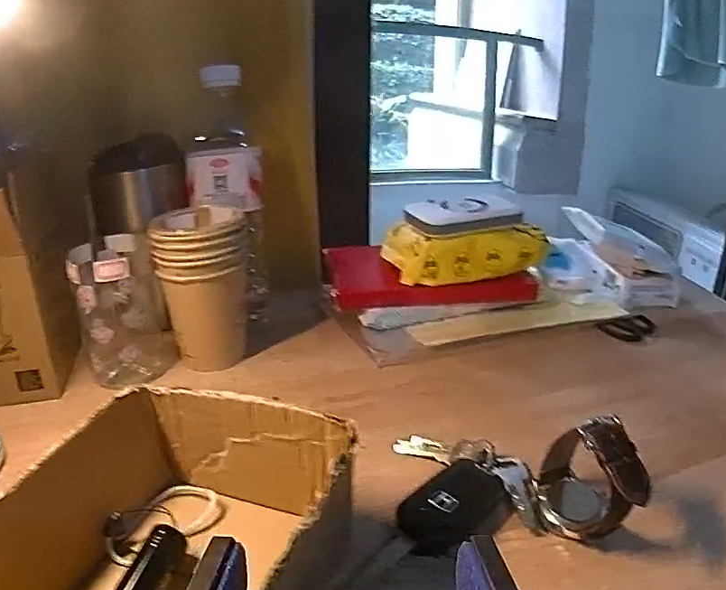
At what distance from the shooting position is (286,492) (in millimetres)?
264

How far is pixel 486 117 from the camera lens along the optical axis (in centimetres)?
228.5

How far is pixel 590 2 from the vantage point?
1931 mm

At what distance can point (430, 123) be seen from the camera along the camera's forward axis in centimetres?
247.2

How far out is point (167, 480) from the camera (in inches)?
11.19

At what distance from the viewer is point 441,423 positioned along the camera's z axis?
1.146 ft

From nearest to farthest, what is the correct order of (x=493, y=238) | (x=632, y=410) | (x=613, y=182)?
(x=632, y=410) < (x=493, y=238) < (x=613, y=182)

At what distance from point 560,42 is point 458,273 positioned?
2009 millimetres

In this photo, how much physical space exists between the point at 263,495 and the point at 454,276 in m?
0.260

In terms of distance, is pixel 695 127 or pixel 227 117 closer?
pixel 227 117

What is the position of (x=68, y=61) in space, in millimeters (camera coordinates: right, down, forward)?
(-243, -210, 398)

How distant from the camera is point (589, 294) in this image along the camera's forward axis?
1.647ft

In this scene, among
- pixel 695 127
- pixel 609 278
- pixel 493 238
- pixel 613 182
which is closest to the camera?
pixel 493 238

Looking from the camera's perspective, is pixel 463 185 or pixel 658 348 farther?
pixel 463 185

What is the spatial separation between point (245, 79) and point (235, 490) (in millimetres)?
328

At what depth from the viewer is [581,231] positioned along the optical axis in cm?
55.5

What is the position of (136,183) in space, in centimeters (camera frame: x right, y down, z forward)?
(-18.1, -9.6, 42.2)

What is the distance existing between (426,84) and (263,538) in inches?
96.93

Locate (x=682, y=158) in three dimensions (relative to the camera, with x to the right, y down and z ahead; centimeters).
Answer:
(137.8, -65.7, 210.9)

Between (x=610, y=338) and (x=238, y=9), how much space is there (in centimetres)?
42.3

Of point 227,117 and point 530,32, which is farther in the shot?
point 530,32

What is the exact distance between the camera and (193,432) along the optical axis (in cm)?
27.4

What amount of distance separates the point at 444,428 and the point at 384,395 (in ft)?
0.177
